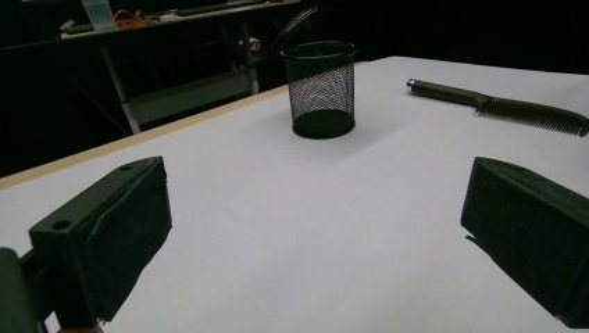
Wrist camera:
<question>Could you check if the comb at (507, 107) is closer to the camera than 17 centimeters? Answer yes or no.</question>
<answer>no</answer>
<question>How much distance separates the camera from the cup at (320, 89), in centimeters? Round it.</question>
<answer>Its depth is about 34 centimeters.</answer>
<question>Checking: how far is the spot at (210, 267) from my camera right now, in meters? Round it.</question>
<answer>About 0.22 meters.</answer>
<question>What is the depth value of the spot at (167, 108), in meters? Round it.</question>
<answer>It's about 1.67 meters away.</answer>
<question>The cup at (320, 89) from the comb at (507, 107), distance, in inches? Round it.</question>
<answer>Best guess: 9 inches.</answer>
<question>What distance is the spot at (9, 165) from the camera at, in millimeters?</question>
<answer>Around 1220 millimeters.</answer>
